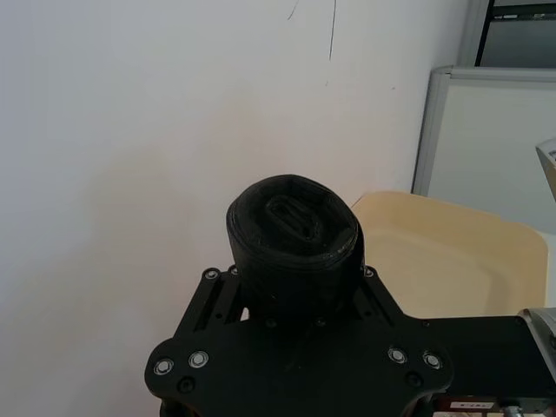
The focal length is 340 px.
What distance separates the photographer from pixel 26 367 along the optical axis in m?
0.176

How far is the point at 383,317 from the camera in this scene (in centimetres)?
13.6

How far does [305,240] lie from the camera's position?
12.6cm

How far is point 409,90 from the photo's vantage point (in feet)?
2.182

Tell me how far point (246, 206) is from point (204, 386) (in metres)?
0.065

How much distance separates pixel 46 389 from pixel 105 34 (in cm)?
19.2

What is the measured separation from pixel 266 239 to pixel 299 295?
0.024 metres

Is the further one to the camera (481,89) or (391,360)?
(481,89)

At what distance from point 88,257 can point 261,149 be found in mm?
168

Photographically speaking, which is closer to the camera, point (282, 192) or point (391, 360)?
point (391, 360)

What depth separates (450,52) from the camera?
0.921 m

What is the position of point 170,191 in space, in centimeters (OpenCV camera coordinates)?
(-7.2, -1.2, 23.2)

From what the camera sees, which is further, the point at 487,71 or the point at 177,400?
the point at 487,71

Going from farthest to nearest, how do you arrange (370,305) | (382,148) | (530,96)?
(530,96) → (382,148) → (370,305)

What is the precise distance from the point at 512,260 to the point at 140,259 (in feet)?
1.664

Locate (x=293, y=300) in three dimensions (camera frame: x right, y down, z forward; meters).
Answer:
(0.006, 0.034, 0.128)

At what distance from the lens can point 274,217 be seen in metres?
0.134

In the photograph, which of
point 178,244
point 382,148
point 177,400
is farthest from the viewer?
point 382,148

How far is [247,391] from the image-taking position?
0.100m

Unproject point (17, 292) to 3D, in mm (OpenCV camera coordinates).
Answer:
(-125, 40, 164)

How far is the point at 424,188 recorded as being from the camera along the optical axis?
91.2cm

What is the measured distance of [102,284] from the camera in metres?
0.204

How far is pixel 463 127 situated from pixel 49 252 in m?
0.874
